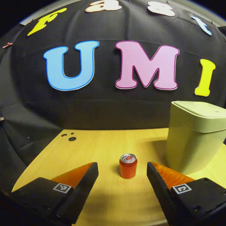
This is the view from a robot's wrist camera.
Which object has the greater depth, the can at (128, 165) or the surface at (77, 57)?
It's the surface at (77, 57).
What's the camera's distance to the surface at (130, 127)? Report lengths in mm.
About 668 millimetres from the camera.
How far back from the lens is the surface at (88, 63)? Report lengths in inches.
Roughly 19 inches.
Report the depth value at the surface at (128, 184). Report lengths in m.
0.29 metres, roughly.
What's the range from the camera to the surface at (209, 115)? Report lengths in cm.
Approximately 16 centimetres.
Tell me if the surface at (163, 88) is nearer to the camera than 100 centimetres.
yes
